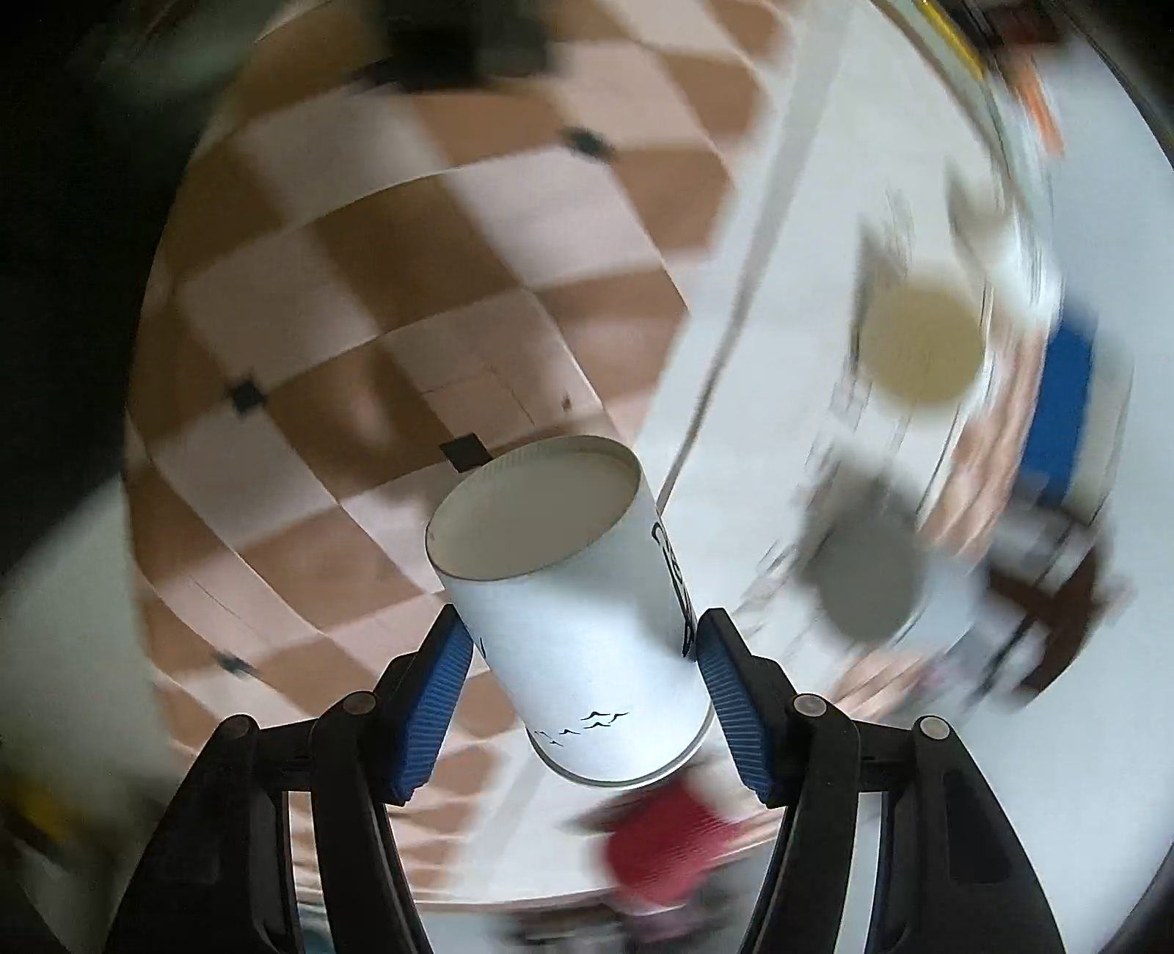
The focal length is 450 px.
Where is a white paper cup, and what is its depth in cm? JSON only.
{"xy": [580, 617], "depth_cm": 9.0}
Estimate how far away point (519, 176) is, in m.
0.121
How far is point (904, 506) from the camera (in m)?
0.257
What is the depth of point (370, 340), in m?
0.127
